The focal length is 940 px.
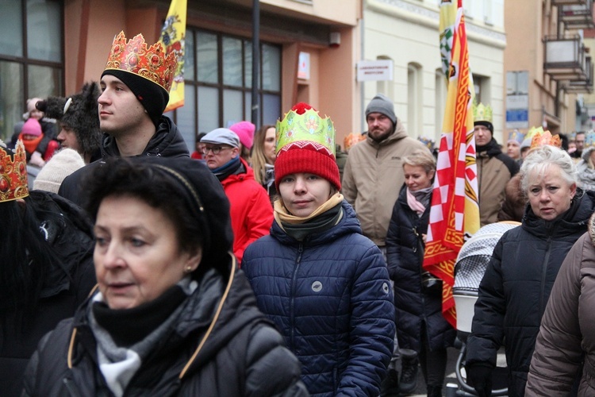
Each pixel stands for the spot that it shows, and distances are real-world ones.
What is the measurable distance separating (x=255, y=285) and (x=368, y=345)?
0.55 metres

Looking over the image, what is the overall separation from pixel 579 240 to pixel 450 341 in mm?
3315

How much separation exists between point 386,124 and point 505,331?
154 inches

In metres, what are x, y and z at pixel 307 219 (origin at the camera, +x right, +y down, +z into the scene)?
(0.04, 0.09, 3.95)

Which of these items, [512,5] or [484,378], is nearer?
[484,378]

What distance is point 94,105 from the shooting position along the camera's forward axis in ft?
15.4

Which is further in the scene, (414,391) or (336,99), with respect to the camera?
(336,99)

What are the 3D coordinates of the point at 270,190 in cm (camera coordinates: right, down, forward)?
(-22, -6, 764)

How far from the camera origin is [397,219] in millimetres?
7449

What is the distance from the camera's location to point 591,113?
208 feet

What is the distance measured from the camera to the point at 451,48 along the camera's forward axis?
25.2ft

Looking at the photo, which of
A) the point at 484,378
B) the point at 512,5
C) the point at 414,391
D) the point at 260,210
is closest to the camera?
the point at 484,378

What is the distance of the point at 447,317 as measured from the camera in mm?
6797

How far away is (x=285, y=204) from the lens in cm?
412

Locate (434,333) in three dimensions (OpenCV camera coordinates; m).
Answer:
(1.03, 1.01, 7.08)

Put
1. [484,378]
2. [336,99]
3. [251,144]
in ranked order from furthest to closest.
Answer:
[336,99], [251,144], [484,378]

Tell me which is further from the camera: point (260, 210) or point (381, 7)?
point (381, 7)

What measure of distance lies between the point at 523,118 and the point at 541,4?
17806 mm

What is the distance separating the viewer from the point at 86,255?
324cm

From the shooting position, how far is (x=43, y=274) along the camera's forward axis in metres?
3.14

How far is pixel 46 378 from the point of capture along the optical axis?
7.64 ft

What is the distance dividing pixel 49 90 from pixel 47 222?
11362 mm

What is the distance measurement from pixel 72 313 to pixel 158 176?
1.07 m
